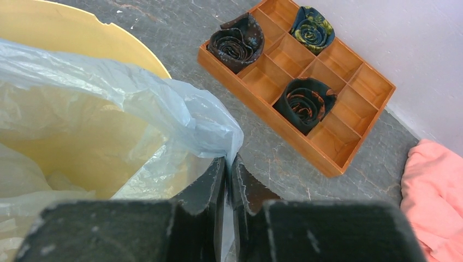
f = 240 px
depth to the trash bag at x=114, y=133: 21.8 centimeters
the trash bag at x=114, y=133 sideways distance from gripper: 10.6 centimeters left
